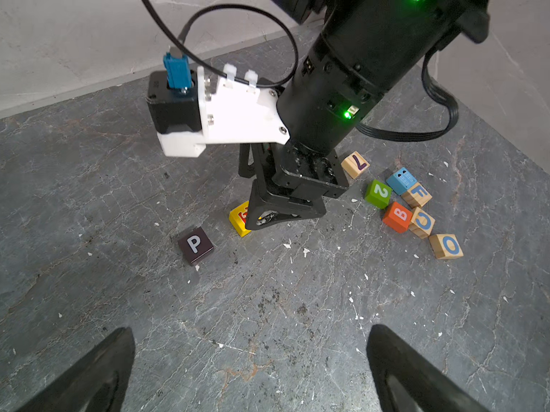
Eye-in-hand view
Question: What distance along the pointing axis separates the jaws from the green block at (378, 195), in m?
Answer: 0.250 m ahead.

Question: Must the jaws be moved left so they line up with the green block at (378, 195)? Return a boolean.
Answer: False

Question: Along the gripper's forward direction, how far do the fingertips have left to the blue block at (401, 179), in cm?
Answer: Close to 27.5 cm.

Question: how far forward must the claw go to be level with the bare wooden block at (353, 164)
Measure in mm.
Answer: About 286 mm along the axis.

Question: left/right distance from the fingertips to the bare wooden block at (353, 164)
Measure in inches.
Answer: Should be 6.0 in right.

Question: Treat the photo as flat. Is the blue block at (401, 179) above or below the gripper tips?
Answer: In the photo, the blue block at (401, 179) is above the gripper tips.

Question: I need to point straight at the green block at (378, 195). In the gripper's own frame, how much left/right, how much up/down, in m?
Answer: Go 0.180 m right and 0.055 m down.

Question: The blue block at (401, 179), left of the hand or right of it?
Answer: Right, I think.

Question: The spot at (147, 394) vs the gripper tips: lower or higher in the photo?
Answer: In the photo, the spot at (147, 394) appears lower than the gripper tips.

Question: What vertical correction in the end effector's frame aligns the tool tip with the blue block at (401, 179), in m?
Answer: Shift 0.041 m down.

